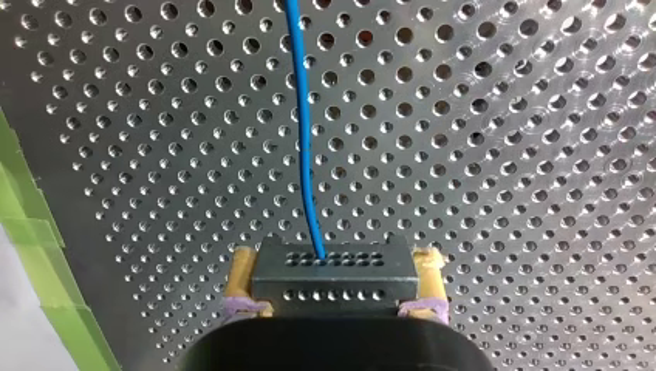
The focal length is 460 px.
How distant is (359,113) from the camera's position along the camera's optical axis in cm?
26.4

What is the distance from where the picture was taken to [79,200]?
0.321 metres

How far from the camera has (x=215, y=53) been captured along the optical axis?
25.5cm

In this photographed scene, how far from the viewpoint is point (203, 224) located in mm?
327

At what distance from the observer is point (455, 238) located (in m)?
0.309

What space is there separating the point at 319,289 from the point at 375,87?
0.552ft

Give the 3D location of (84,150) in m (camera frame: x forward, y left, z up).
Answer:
(0.301, 0.158, 0.031)

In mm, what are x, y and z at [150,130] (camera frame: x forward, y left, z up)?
(284, 109, 41)

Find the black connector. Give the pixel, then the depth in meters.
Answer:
(333,282), 0.110 meters

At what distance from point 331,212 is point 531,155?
12.7 cm

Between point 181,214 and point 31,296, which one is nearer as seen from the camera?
point 181,214

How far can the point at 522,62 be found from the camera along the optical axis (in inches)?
9.64

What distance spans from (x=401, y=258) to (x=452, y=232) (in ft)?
0.671

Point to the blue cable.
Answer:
[304, 155]

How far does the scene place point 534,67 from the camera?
0.241 metres

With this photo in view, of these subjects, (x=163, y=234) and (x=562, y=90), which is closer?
(x=562, y=90)

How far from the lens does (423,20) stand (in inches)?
9.16

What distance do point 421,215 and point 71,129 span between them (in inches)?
8.88
